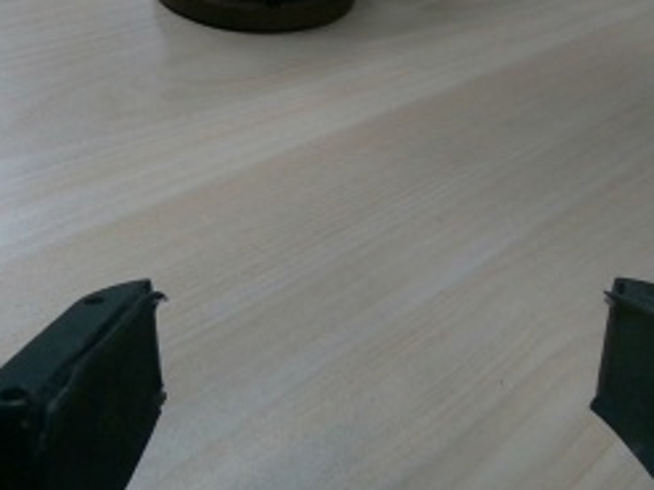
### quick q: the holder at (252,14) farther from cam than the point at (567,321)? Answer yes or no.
Yes

